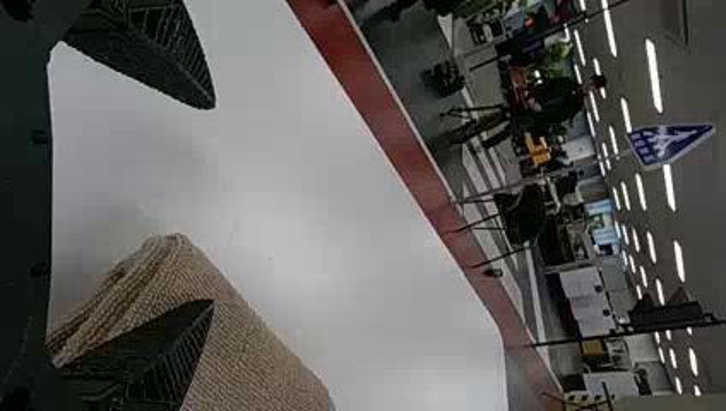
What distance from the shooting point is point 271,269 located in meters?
0.288

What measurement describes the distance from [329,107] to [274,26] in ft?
0.339

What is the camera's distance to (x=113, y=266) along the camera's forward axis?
193mm

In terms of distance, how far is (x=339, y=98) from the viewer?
468 mm

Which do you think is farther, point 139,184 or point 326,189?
point 326,189

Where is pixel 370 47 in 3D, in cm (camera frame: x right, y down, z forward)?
(5.8, -121.7, 287.1)

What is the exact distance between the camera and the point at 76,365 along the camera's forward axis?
121 mm

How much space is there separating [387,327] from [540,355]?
17.634 ft

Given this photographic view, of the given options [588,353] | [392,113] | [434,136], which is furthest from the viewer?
[588,353]

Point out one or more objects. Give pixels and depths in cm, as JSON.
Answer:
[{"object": "towel", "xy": [257, 363], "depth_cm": 22.0}]

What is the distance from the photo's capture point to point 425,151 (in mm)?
3284

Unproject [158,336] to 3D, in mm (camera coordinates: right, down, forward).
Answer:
(-81, 52, 145)

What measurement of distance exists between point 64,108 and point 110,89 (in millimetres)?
31

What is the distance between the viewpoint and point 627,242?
5.827m

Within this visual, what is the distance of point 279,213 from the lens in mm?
315

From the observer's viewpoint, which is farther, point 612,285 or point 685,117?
point 612,285

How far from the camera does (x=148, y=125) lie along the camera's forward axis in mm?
234
